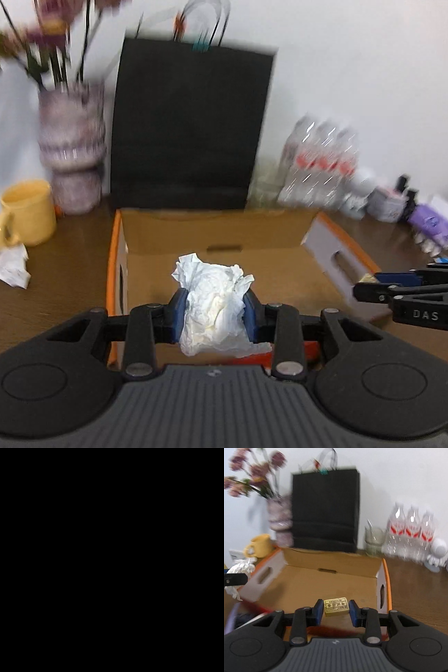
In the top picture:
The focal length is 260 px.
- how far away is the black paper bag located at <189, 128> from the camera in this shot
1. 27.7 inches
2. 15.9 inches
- 2
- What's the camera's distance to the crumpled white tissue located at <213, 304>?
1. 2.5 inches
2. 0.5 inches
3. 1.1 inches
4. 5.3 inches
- 4
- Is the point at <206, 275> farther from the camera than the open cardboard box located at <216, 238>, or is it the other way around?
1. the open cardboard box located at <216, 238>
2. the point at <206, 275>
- 1
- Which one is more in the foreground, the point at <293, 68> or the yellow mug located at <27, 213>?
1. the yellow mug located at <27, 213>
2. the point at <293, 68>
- 1
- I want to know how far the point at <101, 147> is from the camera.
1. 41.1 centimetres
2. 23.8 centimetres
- 1
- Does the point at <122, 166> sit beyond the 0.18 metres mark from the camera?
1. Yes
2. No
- 1
